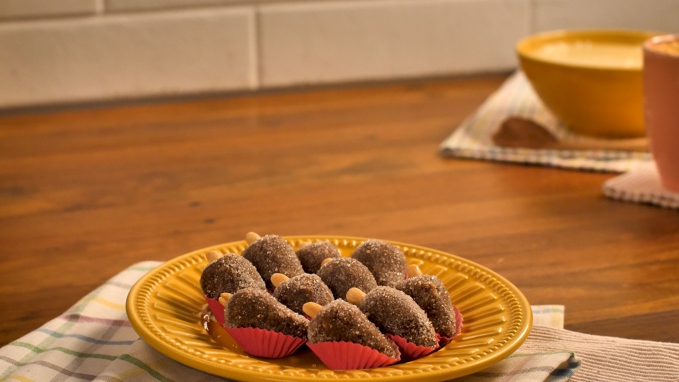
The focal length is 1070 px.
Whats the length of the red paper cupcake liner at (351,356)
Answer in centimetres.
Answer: 4.8 cm.
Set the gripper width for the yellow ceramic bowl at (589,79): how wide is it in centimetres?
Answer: 11.7 cm.
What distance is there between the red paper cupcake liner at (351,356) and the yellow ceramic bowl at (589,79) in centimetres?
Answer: 42.7 cm.
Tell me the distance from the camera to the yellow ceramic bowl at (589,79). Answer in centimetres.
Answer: 87.8 cm.
